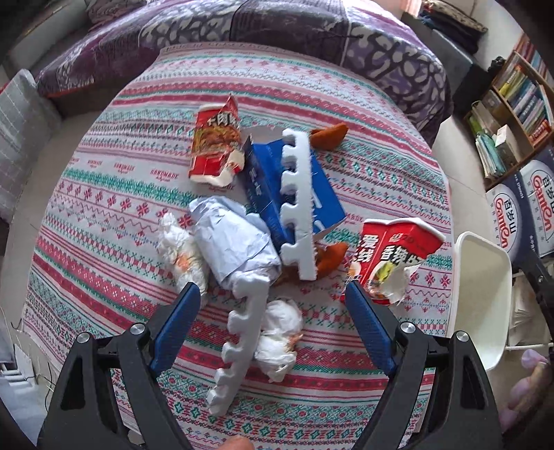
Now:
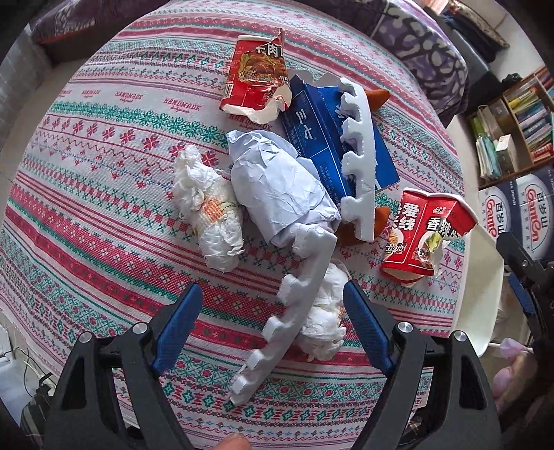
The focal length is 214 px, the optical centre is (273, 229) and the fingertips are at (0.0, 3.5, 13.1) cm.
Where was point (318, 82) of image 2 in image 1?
[272, 136]
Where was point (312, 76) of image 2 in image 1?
[271, 128]
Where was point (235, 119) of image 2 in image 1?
[205, 183]
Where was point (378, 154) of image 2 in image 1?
[323, 197]
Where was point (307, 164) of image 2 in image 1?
[254, 219]
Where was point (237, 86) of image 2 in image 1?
[198, 157]
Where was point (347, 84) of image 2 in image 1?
[289, 136]
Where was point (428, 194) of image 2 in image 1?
[389, 221]
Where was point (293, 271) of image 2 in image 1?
[242, 308]
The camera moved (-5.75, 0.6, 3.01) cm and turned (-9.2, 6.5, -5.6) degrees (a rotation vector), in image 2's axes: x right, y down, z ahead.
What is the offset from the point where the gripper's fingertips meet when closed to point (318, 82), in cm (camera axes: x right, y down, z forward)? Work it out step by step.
In image 1: (272, 136)
Lens distortion: too large to triangulate
Depth by eye ≈ 16.1 cm
Right of the camera ≈ 4.2 cm
Down from the camera ≈ -13.6 cm
From the fingertips = (right, down, depth) − fingertips = (4.2, -13.6, 16.1) − (0.0, 3.5, 13.1) = (4.2, -17.1, 3.0) cm
Between the fingers? no
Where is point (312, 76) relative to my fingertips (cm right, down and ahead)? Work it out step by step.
In image 1: (271, 128)
Lens distortion: too large to triangulate
Depth by eye ≈ 17.7 cm
Right of the camera ≈ 4.1 cm
Down from the camera ≈ -15.8 cm
From the fingertips = (right, down, depth) − fingertips = (4.1, -15.8, 17.7) − (0.0, 3.5, 13.1) = (4.1, -19.3, 4.6) cm
Between the fingers? no
